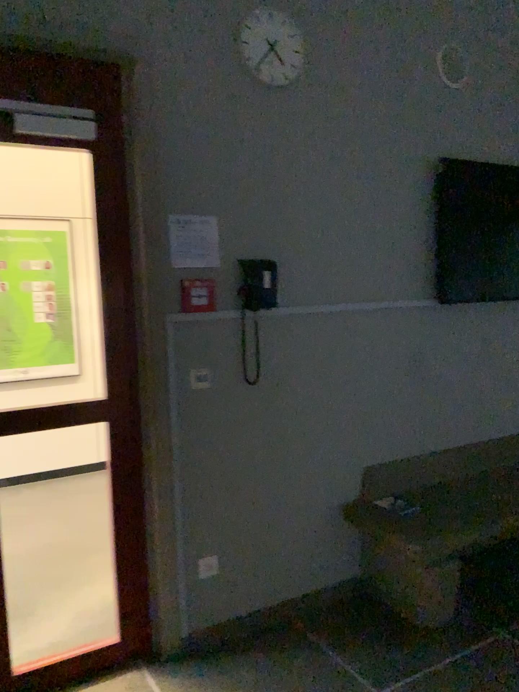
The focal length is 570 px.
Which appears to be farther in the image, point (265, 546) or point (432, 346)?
point (432, 346)

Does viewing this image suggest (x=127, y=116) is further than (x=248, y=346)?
No

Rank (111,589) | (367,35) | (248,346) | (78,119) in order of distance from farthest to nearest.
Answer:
(111,589) → (367,35) → (248,346) → (78,119)

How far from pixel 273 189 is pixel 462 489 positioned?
1708 millimetres

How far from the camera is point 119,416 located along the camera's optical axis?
228 centimetres

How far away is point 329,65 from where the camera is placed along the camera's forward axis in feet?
8.56

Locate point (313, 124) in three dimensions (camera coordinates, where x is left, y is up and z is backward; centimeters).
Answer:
(-25, 97, -260)

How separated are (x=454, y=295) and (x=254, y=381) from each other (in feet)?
4.02

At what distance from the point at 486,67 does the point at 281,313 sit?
1.84 meters

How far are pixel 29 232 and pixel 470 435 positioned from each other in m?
3.53

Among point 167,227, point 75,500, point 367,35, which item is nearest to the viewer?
point 167,227

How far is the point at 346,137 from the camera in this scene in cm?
269

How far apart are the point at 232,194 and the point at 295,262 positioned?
0.42 m

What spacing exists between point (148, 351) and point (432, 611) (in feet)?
5.44

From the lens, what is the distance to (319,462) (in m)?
2.73

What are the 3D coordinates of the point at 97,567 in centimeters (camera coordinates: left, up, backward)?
(90, -128, -320)

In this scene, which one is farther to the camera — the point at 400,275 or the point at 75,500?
the point at 75,500

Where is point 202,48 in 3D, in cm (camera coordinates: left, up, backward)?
(22, 117, -231)

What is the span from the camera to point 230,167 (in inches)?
95.0

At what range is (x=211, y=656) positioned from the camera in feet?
7.64

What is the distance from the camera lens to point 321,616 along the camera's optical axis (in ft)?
8.54

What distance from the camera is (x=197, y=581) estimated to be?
2.45 metres

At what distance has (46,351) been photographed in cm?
463
